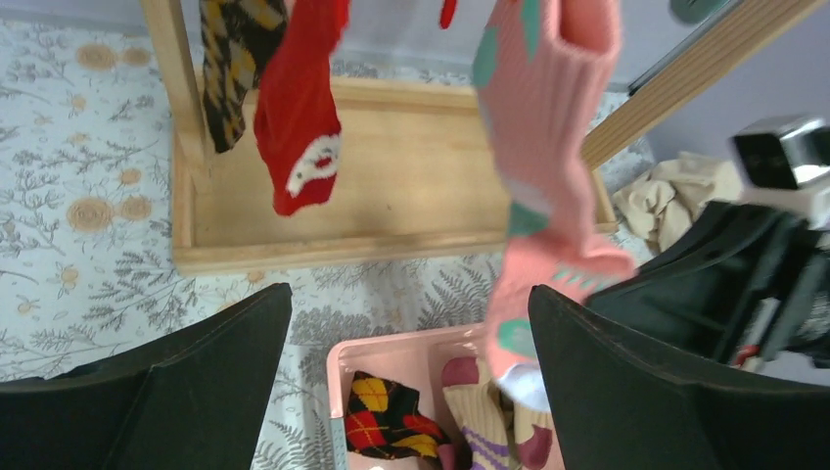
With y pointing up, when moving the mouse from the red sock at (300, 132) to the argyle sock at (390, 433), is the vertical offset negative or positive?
negative
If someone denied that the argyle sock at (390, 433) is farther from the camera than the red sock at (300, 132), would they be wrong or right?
wrong
